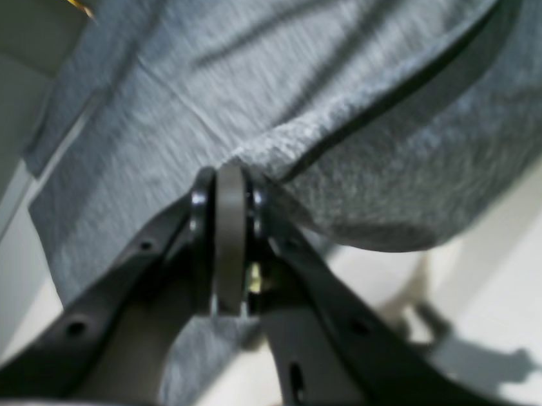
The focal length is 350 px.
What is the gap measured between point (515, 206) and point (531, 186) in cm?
1.1

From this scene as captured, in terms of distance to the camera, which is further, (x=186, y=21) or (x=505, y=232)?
(x=186, y=21)

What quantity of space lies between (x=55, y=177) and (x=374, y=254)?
0.437 meters

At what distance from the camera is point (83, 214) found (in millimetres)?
397

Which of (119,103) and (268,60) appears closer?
(268,60)

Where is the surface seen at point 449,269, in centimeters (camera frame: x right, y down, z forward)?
(9.2, 3.5, 19.5)

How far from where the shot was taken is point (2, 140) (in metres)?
0.504

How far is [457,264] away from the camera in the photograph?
19.3cm

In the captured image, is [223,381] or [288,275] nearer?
[288,275]

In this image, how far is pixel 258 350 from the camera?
0.786 feet

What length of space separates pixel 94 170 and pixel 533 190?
1.333 feet

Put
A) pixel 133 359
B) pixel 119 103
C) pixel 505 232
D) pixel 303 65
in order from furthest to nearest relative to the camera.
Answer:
1. pixel 119 103
2. pixel 303 65
3. pixel 505 232
4. pixel 133 359

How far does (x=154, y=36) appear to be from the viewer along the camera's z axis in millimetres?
387

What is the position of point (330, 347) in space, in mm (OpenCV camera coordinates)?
(10, 25, 61)

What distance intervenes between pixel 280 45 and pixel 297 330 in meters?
0.261

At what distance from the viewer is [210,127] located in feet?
1.018

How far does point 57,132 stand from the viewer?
0.476m

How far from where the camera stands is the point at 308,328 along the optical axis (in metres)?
0.071

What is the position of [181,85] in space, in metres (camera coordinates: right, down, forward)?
(-0.090, -0.117, 0.344)

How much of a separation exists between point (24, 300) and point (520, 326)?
0.522 meters

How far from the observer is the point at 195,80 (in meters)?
0.334

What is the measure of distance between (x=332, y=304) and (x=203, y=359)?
22.5 centimetres

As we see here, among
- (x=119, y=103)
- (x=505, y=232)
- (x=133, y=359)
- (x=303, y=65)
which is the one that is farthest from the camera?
(x=119, y=103)
